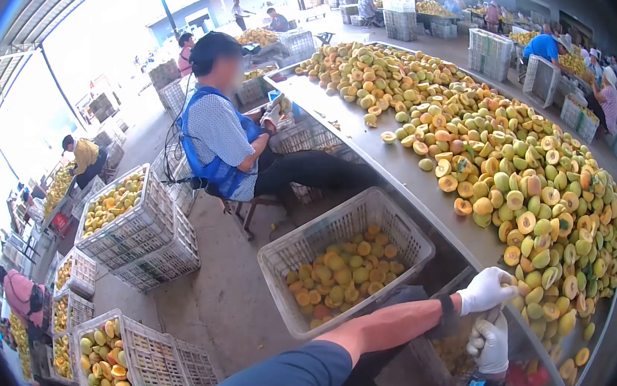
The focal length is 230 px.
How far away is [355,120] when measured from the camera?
99.2 centimetres

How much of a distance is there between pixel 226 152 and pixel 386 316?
0.735 m

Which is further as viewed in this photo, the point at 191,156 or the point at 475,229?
the point at 191,156

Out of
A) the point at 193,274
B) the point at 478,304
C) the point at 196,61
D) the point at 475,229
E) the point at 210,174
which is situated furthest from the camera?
the point at 193,274

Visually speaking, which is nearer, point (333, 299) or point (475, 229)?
point (475, 229)

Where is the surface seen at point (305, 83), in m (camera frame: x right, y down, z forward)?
(-0.023, -0.665, 1.281)

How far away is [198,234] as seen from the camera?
1187 millimetres

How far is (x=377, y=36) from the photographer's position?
8.533 feet

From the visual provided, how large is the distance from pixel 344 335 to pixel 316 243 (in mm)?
609

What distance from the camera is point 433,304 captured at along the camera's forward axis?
323 millimetres

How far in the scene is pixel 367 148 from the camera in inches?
32.78

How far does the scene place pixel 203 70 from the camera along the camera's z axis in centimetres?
70.9

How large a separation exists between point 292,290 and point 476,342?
0.709 metres

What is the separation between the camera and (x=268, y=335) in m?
0.811

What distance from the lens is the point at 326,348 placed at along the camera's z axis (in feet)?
0.794

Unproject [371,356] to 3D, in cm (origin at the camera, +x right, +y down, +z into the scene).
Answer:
(12.3, 32.0, 35.1)

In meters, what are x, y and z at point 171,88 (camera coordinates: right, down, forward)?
(-1.531, -1.168, 2.014)

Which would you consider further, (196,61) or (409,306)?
(196,61)

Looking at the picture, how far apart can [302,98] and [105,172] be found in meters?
2.336

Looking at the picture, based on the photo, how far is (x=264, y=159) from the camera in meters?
0.937

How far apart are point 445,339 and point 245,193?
968 mm

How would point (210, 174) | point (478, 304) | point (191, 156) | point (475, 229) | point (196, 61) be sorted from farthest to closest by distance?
point (210, 174), point (191, 156), point (196, 61), point (475, 229), point (478, 304)

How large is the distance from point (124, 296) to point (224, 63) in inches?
54.26
